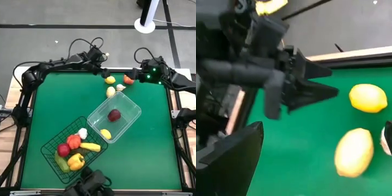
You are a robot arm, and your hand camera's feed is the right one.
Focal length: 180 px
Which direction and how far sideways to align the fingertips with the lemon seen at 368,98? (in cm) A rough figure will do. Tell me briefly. 8 cm to the right, roughly.
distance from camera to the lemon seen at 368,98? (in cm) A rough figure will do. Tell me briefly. 29 cm or so.
